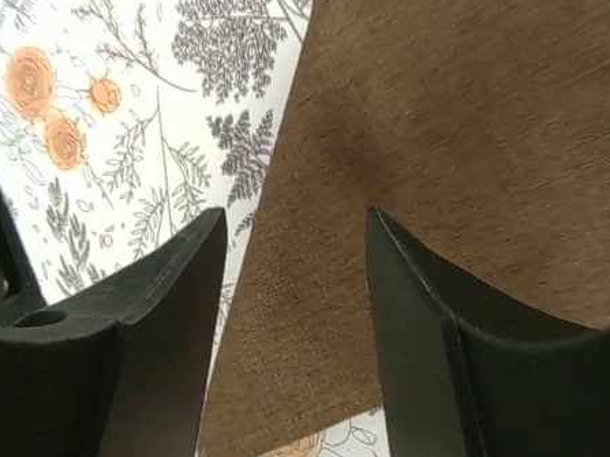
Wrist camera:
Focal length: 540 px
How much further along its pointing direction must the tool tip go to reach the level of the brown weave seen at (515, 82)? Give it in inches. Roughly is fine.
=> About 2 inches.
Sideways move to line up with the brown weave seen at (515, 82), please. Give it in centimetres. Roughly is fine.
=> Best guess: 7 centimetres to the right.
